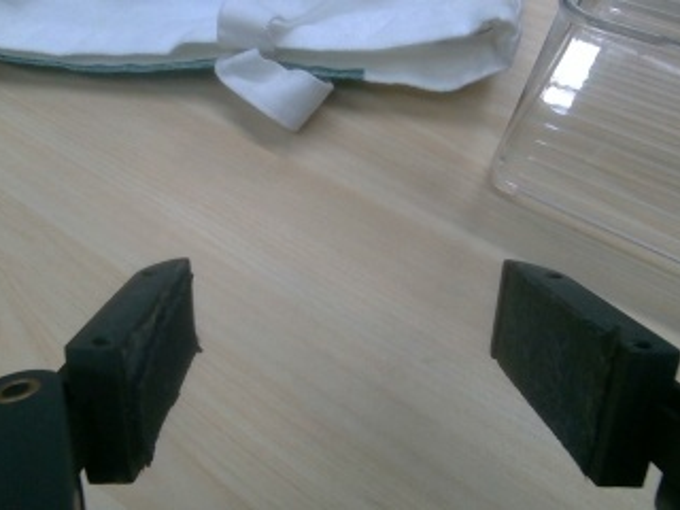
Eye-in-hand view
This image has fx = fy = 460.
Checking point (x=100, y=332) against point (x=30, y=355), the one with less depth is point (x=100, y=332).
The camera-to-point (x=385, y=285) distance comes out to 0.173m.
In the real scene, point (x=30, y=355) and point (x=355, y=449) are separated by 0.124m, point to point.
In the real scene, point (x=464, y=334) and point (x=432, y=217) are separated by 0.048m, point to point.
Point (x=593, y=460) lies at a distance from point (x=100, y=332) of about 0.077m.
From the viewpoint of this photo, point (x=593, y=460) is 0.074m away.
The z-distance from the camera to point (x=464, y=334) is 0.165m.
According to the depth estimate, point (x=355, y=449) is 0.149m from the camera.
